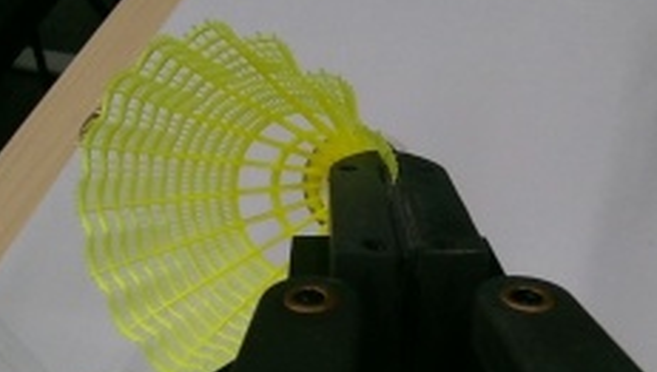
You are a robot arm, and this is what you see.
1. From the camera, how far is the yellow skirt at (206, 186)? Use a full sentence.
The estimated depth of the yellow skirt at (206, 186) from the camera is 164 millimetres.
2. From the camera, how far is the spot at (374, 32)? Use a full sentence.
The estimated depth of the spot at (374, 32) from the camera is 425 millimetres.
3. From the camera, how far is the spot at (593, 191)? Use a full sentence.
The estimated depth of the spot at (593, 191) from the camera is 312 millimetres.
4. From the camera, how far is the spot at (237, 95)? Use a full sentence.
The estimated depth of the spot at (237, 95) from the camera is 164 millimetres.
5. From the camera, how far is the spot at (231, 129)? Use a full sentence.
The estimated depth of the spot at (231, 129) from the camera is 166 millimetres.
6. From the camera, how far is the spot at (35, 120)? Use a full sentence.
The estimated depth of the spot at (35, 120) from the camera is 500 millimetres.
